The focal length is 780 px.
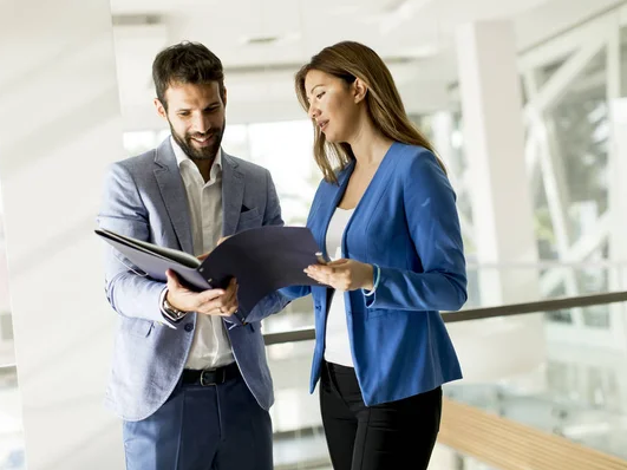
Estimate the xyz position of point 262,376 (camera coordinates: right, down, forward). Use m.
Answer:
(-0.13, 0.37, 2.08)

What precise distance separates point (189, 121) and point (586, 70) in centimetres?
322

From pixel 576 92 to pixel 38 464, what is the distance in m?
3.45

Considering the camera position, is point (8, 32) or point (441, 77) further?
point (441, 77)

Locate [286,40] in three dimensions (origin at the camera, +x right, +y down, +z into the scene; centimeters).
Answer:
(-13, -91, 368)

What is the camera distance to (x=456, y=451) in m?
3.46

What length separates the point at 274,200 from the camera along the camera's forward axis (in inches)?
88.7

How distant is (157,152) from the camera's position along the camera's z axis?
2.08 m

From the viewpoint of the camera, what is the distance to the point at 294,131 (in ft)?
11.9

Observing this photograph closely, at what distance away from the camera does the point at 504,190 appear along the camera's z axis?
14.1ft

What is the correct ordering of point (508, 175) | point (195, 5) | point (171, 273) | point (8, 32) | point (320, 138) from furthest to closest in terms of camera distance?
point (508, 175) → point (195, 5) → point (8, 32) → point (320, 138) → point (171, 273)

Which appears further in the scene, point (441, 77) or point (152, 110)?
point (441, 77)

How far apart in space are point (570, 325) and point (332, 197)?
8.36 ft

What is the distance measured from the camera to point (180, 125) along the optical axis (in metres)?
2.02

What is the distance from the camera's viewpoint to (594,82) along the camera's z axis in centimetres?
455

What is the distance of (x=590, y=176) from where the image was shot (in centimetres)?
452

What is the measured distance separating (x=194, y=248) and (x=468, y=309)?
1649mm

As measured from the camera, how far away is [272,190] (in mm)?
2243

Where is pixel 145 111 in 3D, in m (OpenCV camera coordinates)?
(-0.70, -0.52, 3.28)

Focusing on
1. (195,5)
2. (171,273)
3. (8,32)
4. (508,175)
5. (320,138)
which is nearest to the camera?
(171,273)

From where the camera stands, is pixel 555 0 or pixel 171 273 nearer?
pixel 171 273

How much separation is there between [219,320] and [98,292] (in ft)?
3.21

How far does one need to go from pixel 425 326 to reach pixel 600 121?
3.13 m
